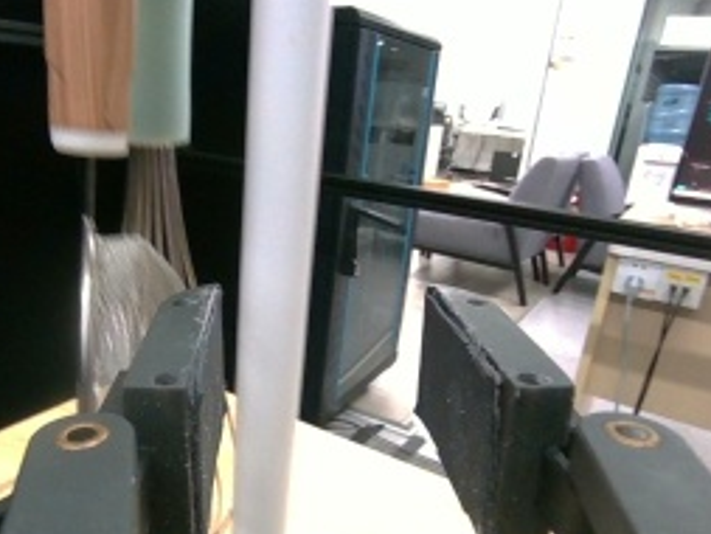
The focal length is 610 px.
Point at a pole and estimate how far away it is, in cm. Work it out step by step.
Location: (279, 262)
Endpoints: (240, 315), (308, 318)
Size in the image = sqrt((308 - 240)**2 + (318 - 315)**2) = 68 px
Real size ~ 1.9 cm
Depth = focal length * real size / size in the image = 610 * 1.9 / 68 = 17.0 cm
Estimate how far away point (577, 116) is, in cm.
426.2
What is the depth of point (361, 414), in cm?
199.9
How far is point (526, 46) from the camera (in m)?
4.313
